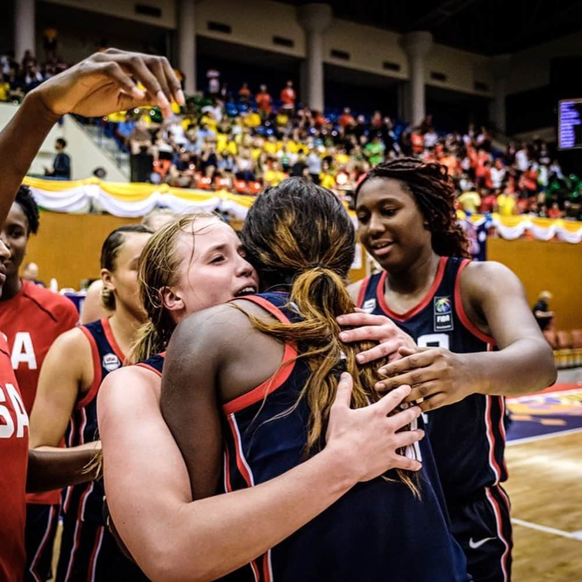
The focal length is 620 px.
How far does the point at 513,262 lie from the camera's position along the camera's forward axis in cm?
1570

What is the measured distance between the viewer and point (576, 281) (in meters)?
17.3

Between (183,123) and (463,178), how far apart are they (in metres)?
7.95

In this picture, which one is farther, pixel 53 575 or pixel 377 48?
pixel 377 48

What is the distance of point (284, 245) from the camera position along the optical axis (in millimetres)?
1178

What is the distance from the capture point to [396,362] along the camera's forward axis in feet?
3.60

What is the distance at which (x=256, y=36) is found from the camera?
795 inches

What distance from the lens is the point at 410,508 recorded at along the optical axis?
3.54 feet

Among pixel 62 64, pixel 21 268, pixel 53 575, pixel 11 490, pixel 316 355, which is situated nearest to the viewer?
pixel 316 355

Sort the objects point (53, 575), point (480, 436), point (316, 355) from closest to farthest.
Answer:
point (316, 355), point (480, 436), point (53, 575)

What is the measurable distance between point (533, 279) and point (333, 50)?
35.4ft

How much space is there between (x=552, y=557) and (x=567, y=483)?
1657mm

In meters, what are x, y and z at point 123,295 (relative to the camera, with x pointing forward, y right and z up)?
(2.26, -0.61, -0.02)

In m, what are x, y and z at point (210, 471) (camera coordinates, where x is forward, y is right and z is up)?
(1.03, -0.13, -0.30)

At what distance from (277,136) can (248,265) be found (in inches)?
628

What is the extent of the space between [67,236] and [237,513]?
10.7 metres

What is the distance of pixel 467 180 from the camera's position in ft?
58.1

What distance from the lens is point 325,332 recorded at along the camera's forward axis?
109cm

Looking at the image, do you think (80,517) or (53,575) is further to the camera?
(53,575)

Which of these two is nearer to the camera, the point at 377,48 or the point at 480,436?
the point at 480,436

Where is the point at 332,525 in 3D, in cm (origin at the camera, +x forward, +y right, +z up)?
(103, 7, -39)

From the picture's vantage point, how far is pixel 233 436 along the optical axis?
105 centimetres

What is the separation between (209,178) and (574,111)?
6.95 m
